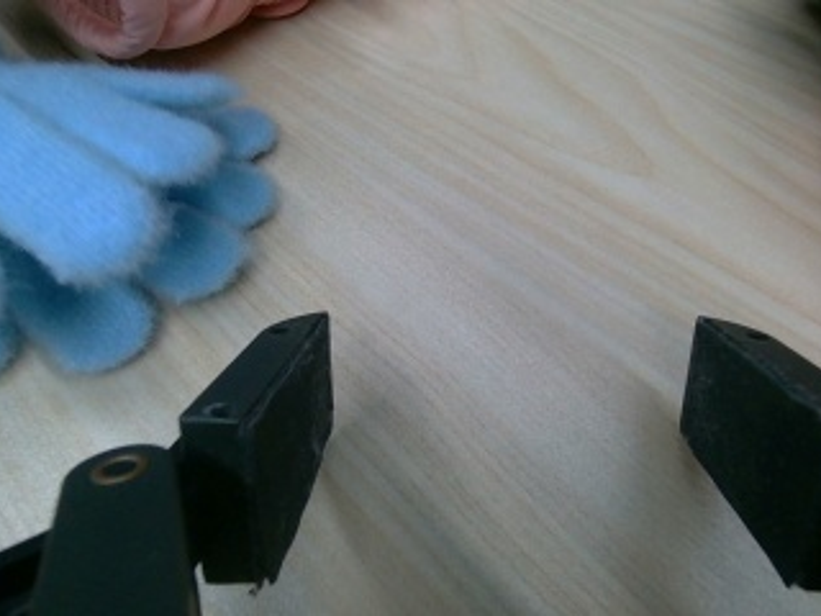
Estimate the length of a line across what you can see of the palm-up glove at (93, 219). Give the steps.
Physical size ≈ 6.3 cm
Endpoints: (93, 68), (93, 370)
Size in the image = 370 - 68 = 302 px
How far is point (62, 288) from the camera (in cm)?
11.1
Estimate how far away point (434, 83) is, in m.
0.156
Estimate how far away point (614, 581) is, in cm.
9.5
